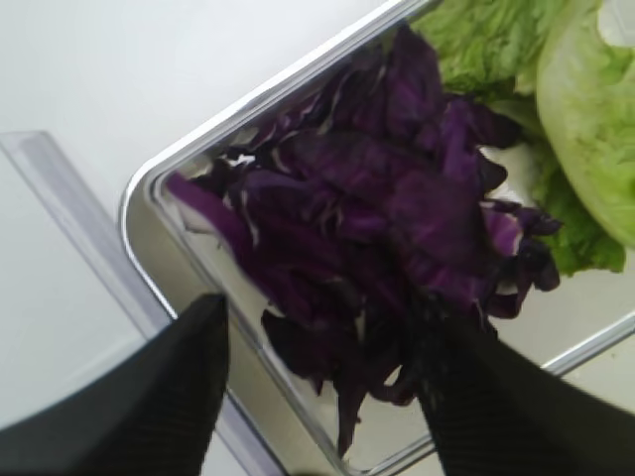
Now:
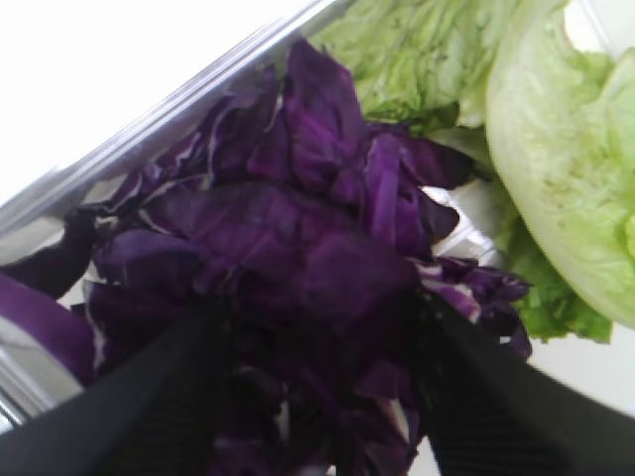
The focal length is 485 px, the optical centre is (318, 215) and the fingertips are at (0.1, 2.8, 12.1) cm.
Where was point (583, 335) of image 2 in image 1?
[602, 267]
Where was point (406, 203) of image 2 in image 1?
[468, 156]
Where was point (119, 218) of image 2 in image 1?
[255, 157]
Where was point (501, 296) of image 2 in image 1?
[538, 230]
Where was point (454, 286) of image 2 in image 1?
[505, 213]
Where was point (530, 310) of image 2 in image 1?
[559, 249]
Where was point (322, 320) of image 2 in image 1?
[405, 233]
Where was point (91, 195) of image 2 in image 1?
[237, 140]
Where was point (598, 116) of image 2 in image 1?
[620, 94]
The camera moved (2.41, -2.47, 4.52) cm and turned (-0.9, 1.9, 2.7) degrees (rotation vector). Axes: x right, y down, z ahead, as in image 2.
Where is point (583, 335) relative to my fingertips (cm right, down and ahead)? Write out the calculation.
Same point in image 1: (602, 267)
Lens distortion: small
Without the rotation = (602, 267) rotated by (0.9, -1.9, -2.7) degrees = (582, 246)
Shift in y = 246 - 335 = -89 px
Pixels from centre = 246 - 215 = 31 px
Depth = (focal length * move down - pixels from centre * move ahead) / shift = (485 * (-2.47) - 31 * 4.52) / (-89) = (-1197.95 - 140.12) / (-89) = -1338.07 / (-89) = 15.0 cm
Right of the camera = (x - centre x) * depth / focal length = (583 - 318) * 15.0 / 485 = 8.2 cm
Down from the camera = (y - centre y) * depth / focal length = (335 - 215) * 15.0 / 485 = 3.7 cm
Offset = (right, down, depth) - fingertips = (8.2, 3.7, 15.0) - (0.1, 2.8, 12.1) = (8.1, 0.9, 2.9) cm
Is that point where the fingertips would close? no
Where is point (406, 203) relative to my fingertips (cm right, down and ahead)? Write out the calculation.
Same point in image 1: (468, 156)
Lens distortion: small
Without the rotation = (468, 156) rotated by (0.9, -1.9, -2.7) degrees = (448, 142)
Shift in y = 142 - 203 = -61 px
Pixels from centre = 142 - 215 = -73 px
Depth = (focal length * move down - pixels from centre * move ahead) / shift = (485 * (-2.47) - (-73) * 4.52) / (-61) = (-1197.95 - (-329.96)) / (-61) = -867.99 / (-61) = 14.2 cm
Right of the camera = (x - centre x) * depth / focal length = (406 - 318) * 14.2 / 485 = 2.6 cm
Down from the camera = (y - centre y) * depth / focal length = (203 - 215) * 14.2 / 485 = -0.4 cm
Offset = (right, down, depth) - fingertips = (2.6, -0.4, 14.2) - (0.1, 2.8, 12.1) = (2.5, -3.2, 2.1) cm
Is that point where the fingertips would close? no
